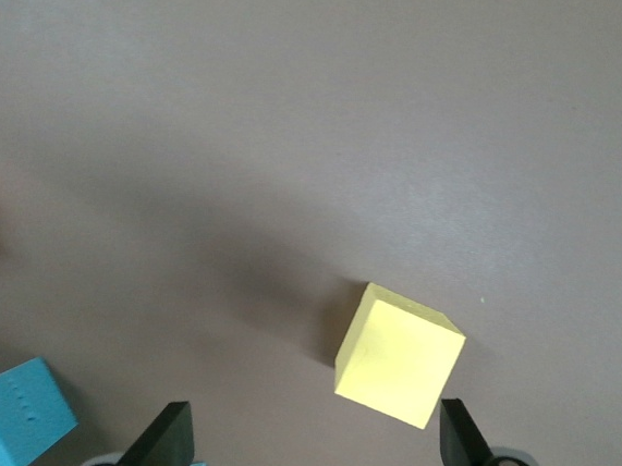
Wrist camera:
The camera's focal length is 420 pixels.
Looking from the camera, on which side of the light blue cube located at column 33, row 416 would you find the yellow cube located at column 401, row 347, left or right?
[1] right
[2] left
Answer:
[1] right
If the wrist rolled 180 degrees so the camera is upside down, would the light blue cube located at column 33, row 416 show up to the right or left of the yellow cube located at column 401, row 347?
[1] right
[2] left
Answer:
[1] right
